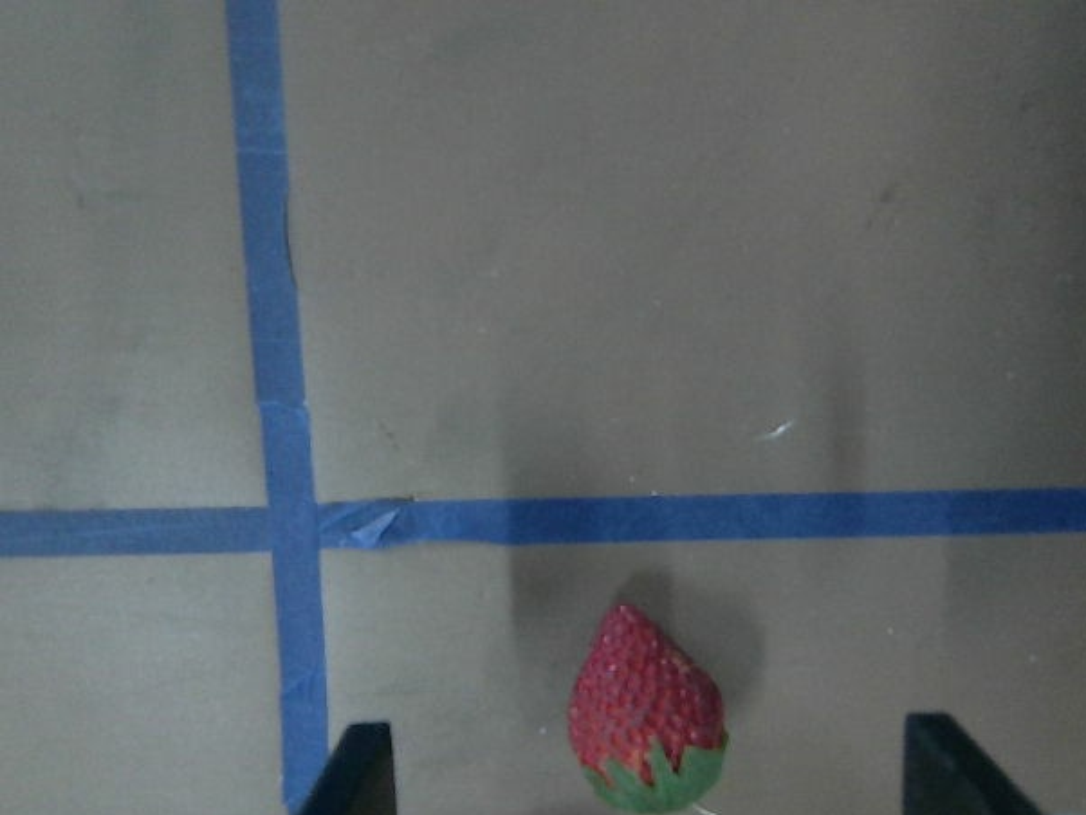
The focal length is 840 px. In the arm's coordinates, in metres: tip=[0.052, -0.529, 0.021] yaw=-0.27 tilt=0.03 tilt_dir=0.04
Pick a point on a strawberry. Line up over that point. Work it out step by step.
Strawberry: at (646, 731)
Spot straight below the gripper: (643, 737)
Error right in the image ≈ 0.000 m
Error up in the image ≈ 0.002 m
Image right, in the arm's axes = (cos(yaw), sin(yaw)) = (cos(-0.27), sin(-0.27)) = (0.964, -0.267)
Image up, in the arm's axes = (-sin(yaw), cos(yaw)) = (0.267, 0.964)
Move = error right × image right + error up × image up = 0.000 × (0.964, -0.267) + 0.002 × (0.267, 0.964) = (0.001, 0.002) m
Target = tip + move = (0.052, -0.529) + (0.001, 0.002) = (0.053, -0.527) m
Length of the move = √(0.001² + 0.002²) = 0.002 m
Lined up before the move (within 0.02 m)? 0.002 < 0.02, so yes
